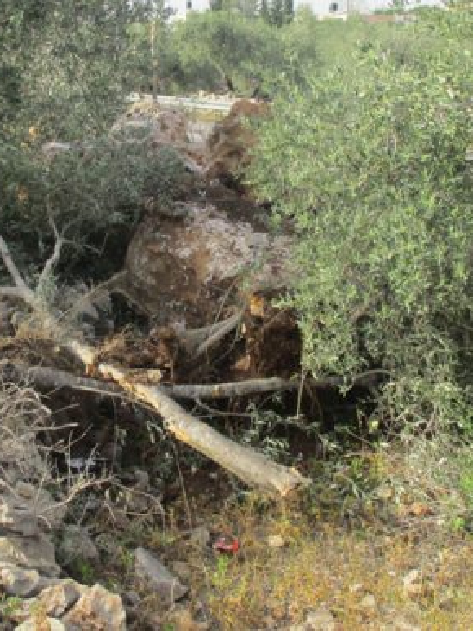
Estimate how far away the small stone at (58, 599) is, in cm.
363.3
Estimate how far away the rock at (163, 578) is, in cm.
439.8
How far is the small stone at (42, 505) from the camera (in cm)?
439.1
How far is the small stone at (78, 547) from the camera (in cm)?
443.4
